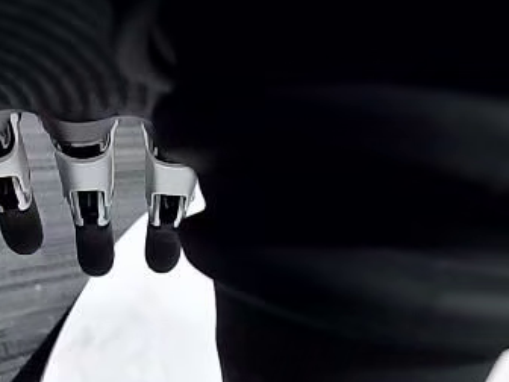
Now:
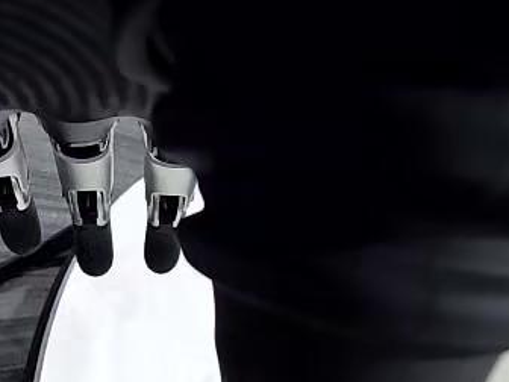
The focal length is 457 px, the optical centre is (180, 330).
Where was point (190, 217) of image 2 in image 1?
on the gripper
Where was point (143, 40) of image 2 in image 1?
on the gripper
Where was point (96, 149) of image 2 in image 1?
on the gripper
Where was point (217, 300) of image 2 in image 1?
on the gripper
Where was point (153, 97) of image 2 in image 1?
on the gripper
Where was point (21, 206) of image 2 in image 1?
on the gripper
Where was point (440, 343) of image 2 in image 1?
on the gripper
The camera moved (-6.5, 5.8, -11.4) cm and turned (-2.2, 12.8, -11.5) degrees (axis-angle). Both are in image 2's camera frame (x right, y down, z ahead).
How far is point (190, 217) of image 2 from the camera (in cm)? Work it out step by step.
In image 1: it moves with the camera, so can't triangulate
Depth by eye ≈ 7.1 cm
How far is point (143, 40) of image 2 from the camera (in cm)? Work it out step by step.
In image 1: it moves with the camera, so can't triangulate
Depth by eye ≈ 5.8 cm
